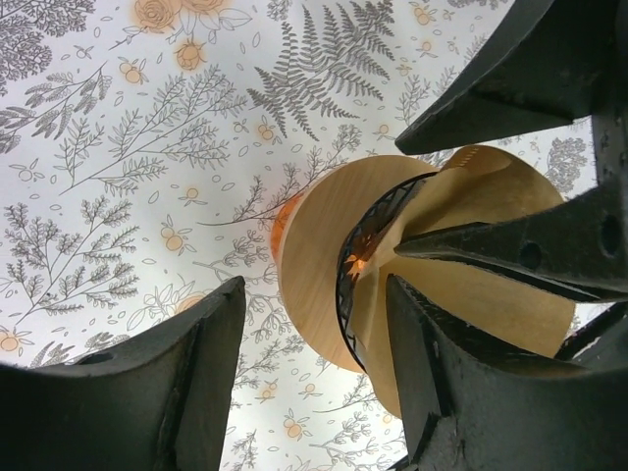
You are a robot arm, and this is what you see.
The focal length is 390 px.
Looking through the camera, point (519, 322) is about 6.4 in away.
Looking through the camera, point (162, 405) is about 2.8 in away.
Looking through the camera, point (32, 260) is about 11.1 in away.
